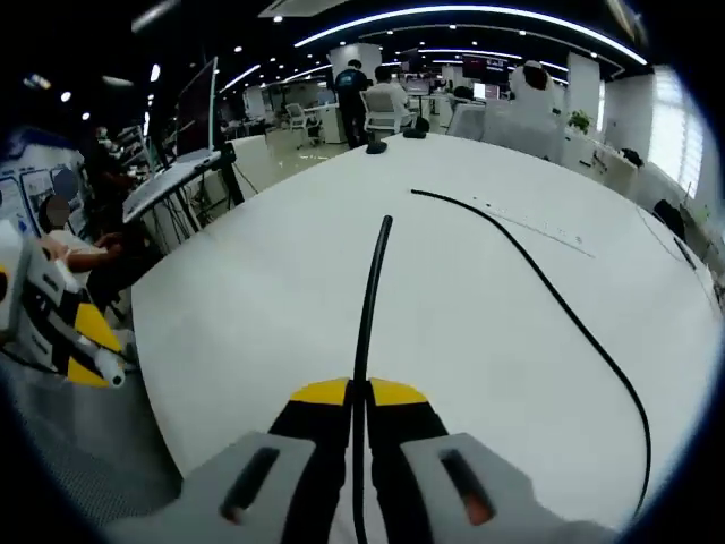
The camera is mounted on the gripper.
[INFO] the point at (527, 163) compared to the point at (259, 173), nearer: point at (527, 163)
[INFO] farther from lens, the point at (331, 376) or the point at (493, 159): point at (493, 159)
[INFO] depth separation the point at (461, 357) to the point at (249, 192) (cm): 191.0
